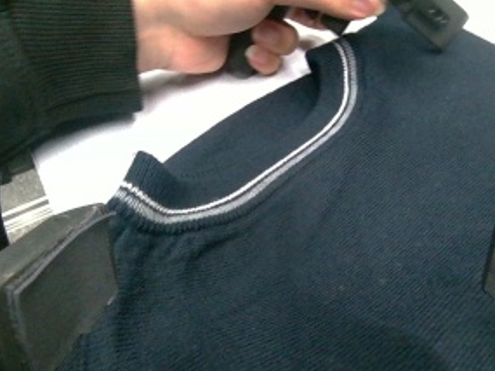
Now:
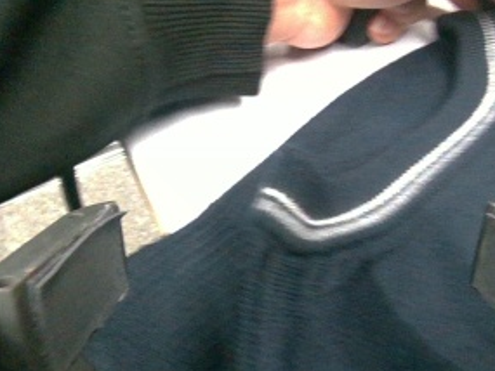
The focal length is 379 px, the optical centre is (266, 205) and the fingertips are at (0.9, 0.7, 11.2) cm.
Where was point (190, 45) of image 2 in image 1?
[70, 68]
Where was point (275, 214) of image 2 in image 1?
[127, 201]
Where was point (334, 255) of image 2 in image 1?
[182, 235]
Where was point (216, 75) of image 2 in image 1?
[99, 94]
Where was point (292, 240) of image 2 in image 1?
[143, 222]
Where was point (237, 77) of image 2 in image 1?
[118, 94]
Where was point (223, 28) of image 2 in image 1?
[98, 56]
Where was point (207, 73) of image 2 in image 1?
[91, 92]
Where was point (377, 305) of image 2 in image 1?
[217, 275]
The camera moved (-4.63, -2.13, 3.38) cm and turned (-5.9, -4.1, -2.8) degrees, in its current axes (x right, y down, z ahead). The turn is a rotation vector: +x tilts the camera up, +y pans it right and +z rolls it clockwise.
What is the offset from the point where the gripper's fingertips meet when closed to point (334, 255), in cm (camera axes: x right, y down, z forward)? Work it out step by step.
Same point in image 1: (182, 235)
Lens distortion: small
Corrected for the turn = (182, 235) rotated by (5.9, 4.1, 2.8) degrees = (210, 192)
Shift in x = 210 - 334 = -124 px
Pixels from centre = 210 - 266 = -56 px
Depth = (focal length · move right - pixels from centre · move ahead) / shift = (379 · (-4.63) - (-56) · 3.38) / (-124) = (-1754.77 - (-189.28)) / (-124) = -1565.49 / (-124) = 12.6 cm
Right of the camera = (x - centre x) · depth / focal length = (334 - 266) · 12.6 / 379 = 2.3 cm
Down from the camera = (y - centre y) · depth / focal length = (255 - 205) · 12.6 / 379 = 1.7 cm
From the fingertips = (right, down, depth) - fingertips = (2.3, 1.7, 12.6) - (0.9, 0.7, 11.2) = (1.4, 1.0, 1.4) cm
Between the fingers? maybe
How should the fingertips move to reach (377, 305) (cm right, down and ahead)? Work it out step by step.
Same point in image 1: (217, 275)
Lens distortion: small
Corrected for the turn = (217, 275) rotated by (5.9, 4.1, 2.8) degrees = (242, 233)
Shift in x = 242 - 377 = -135 px
Pixels from centre = 242 - 266 = -24 px
Depth = (focal length · move right - pixels from centre · move ahead) / shift = (379 · (-4.63) - (-24) · 3.38) / (-135) = (-1754.77 - (-81.12)) / (-135) = -1673.65 / (-135) = 12.4 cm
Right of the camera = (x - centre x) · depth / focal length = (377 - 266) · 12.4 / 379 = 3.6 cm
Down from the camera = (y - centre y) · depth / focal length = (305 - 205) · 12.4 / 379 = 3.3 cm
From the fingertips = (right, down, depth) - fingertips = (3.6, 3.3, 12.4) - (0.9, 0.7, 11.2) = (2.7, 2.6, 1.2) cm
Between the fingers? no
